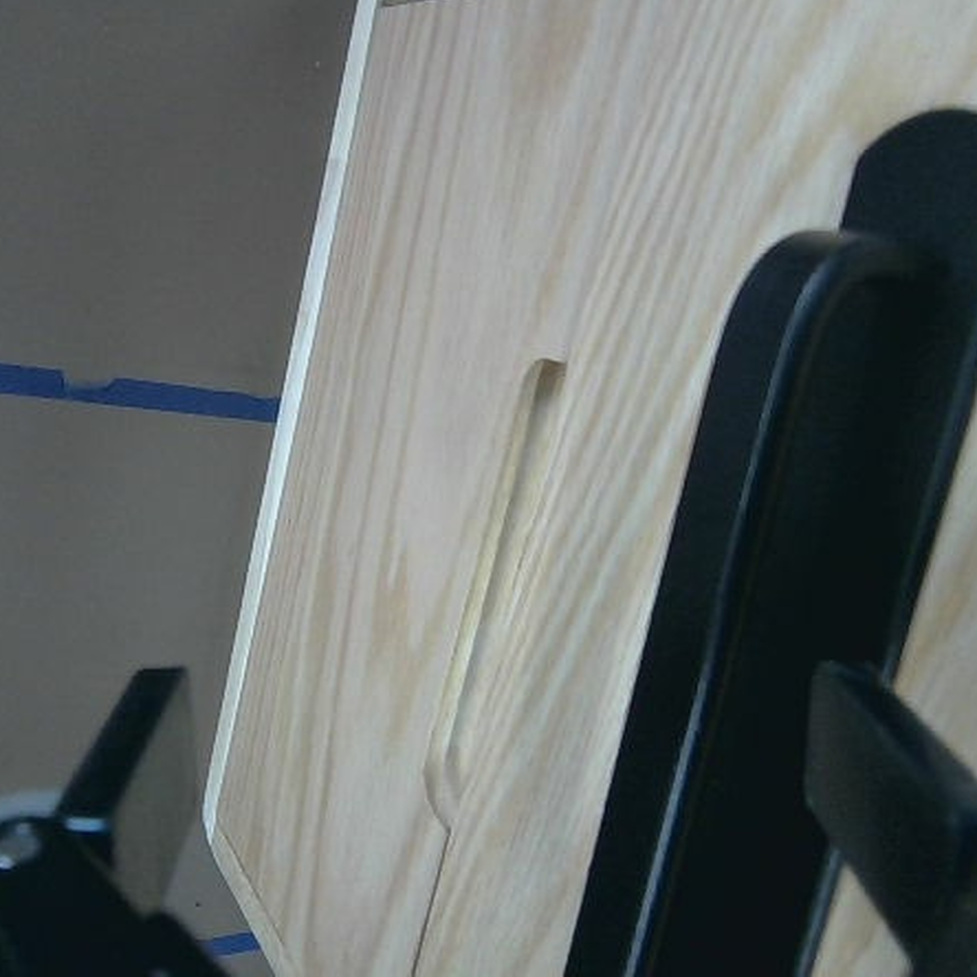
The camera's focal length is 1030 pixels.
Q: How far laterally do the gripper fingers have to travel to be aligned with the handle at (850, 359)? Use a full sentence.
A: Compared with the fingertips, the handle at (850, 359) sits off to the side by 4.9cm to the right.
